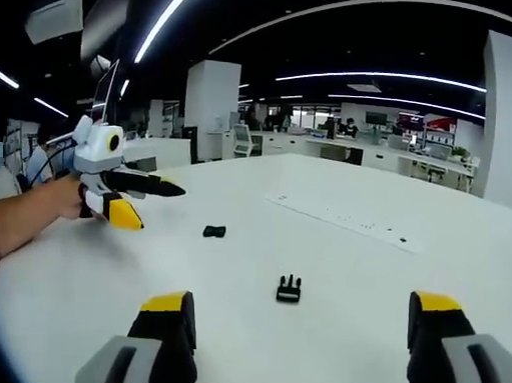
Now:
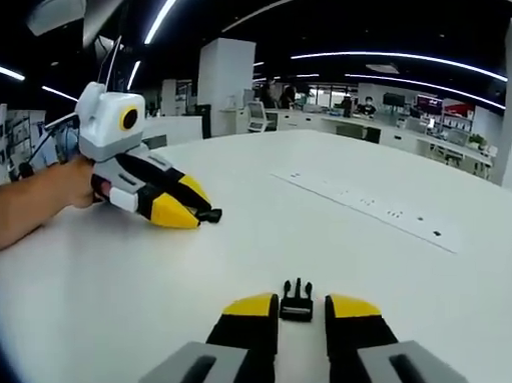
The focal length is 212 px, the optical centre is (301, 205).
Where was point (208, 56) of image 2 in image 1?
[195, 78]
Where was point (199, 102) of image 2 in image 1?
[186, 124]
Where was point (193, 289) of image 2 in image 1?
[209, 285]
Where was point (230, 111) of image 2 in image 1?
[217, 133]
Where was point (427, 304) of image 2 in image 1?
[391, 292]
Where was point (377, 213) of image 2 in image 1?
[352, 226]
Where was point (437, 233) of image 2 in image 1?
[403, 240]
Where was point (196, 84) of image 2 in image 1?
[184, 105]
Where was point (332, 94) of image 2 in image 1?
[315, 115]
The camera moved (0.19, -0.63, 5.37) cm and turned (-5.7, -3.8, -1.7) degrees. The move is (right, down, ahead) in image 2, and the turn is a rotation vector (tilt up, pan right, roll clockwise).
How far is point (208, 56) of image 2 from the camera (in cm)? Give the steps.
Same point in image 1: (195, 78)
Lens distortion: too large to triangulate
Depth ≈ 375.2 cm
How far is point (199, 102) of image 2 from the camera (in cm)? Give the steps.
Same point in image 1: (186, 124)
Lens distortion: too large to triangulate
Depth ≈ 441.6 cm
